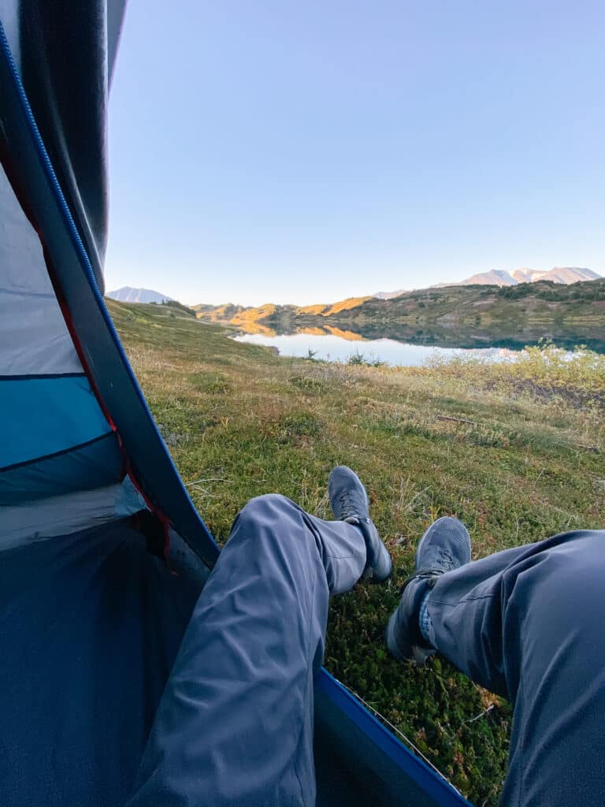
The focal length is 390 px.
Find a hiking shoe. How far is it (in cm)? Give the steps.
Pixel: (421, 584)
Edge pixels: (396, 657), (454, 518)
Apparent size = sqrt((454 - 396)**2 + (657 - 518)**2) = 151 px
Actual size ~ 25.0 cm
Distance = focal length * actual size / apparent size = 390 * 25.0 / 151 = 64.6 cm
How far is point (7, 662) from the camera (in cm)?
63.4
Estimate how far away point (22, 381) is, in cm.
65.3
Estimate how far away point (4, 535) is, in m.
0.652
